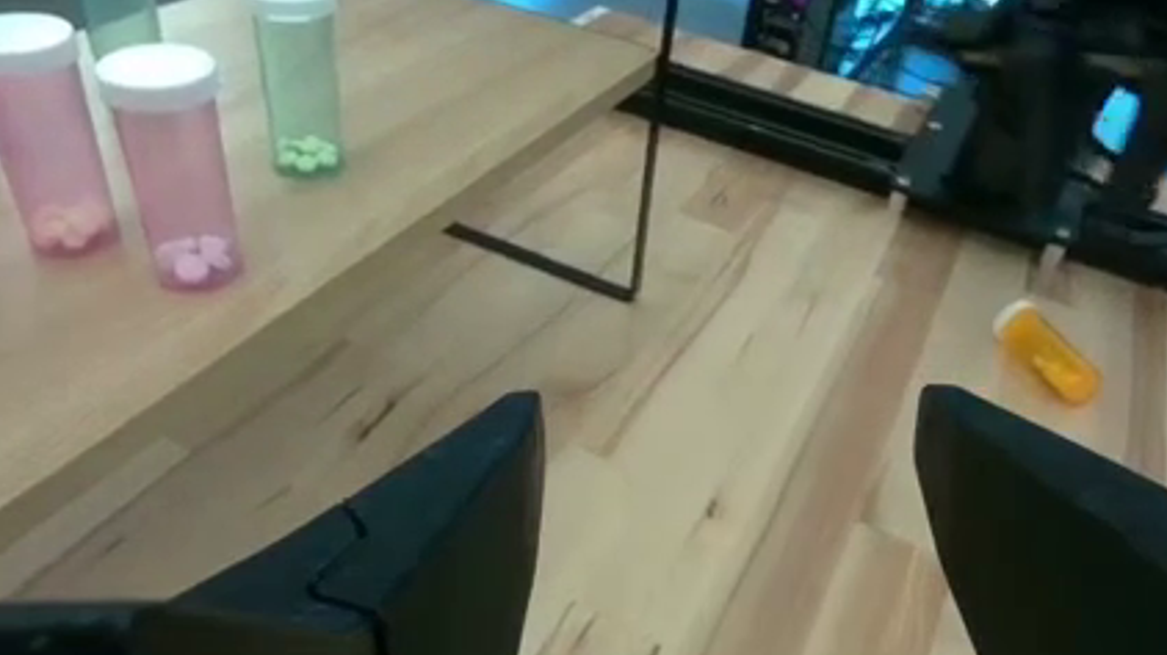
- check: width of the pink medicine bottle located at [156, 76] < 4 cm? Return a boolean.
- True
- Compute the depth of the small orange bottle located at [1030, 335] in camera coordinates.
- About 49.5 cm
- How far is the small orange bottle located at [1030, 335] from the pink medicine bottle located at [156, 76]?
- About 44.1 cm
